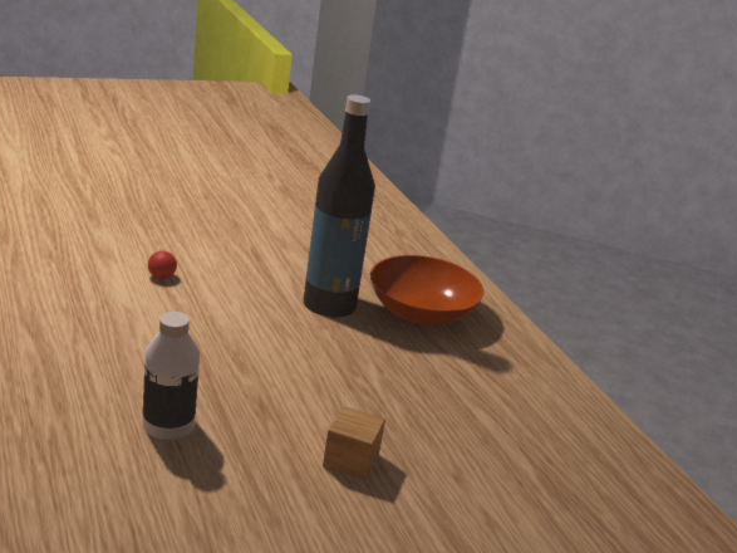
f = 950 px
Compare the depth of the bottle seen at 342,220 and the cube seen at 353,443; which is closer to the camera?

The cube

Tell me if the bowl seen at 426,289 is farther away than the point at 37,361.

Yes

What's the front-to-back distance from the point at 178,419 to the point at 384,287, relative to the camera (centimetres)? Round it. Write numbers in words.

Thirty-four centimetres

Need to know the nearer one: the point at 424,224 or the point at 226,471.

The point at 226,471

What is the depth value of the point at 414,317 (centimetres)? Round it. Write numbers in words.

One hundred twenty-nine centimetres

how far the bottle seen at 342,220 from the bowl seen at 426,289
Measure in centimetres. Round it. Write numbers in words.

Twenty-two centimetres

